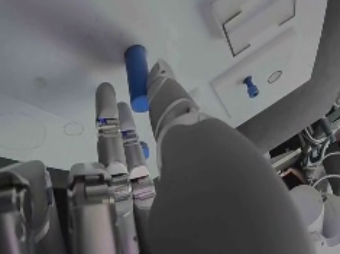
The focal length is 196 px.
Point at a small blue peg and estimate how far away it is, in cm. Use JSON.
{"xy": [136, 73], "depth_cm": 12.6}
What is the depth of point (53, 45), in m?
0.114
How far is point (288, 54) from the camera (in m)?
0.219
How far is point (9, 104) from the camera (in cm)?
13.4
